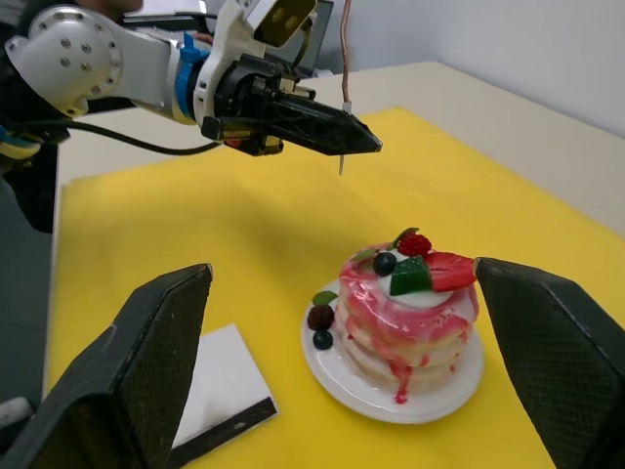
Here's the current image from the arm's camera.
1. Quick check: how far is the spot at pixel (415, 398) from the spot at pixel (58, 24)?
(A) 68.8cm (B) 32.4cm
(B) 32.4cm
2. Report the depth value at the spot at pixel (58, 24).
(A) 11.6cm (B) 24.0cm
(B) 24.0cm
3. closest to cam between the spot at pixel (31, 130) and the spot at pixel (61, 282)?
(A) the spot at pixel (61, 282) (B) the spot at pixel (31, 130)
(B) the spot at pixel (31, 130)
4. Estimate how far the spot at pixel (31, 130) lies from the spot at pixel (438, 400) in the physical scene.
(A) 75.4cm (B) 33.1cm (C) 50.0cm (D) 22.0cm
(B) 33.1cm
